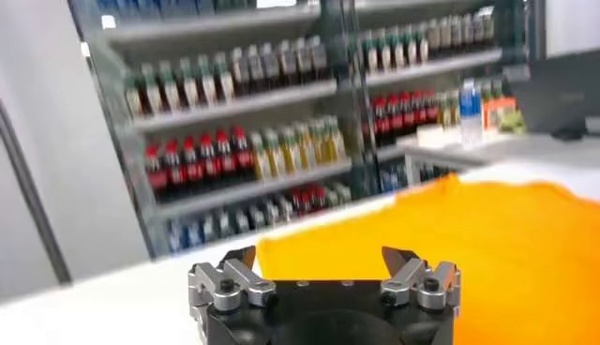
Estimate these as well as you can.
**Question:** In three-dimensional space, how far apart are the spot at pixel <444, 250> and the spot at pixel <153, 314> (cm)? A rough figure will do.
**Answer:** 37 cm

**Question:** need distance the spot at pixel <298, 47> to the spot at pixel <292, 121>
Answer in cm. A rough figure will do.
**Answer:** About 32 cm apart.

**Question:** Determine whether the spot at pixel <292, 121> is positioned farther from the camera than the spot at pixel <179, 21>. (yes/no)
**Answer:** yes

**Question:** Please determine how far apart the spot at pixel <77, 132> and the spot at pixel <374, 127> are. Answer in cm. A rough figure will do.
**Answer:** Somewhere around 128 cm.

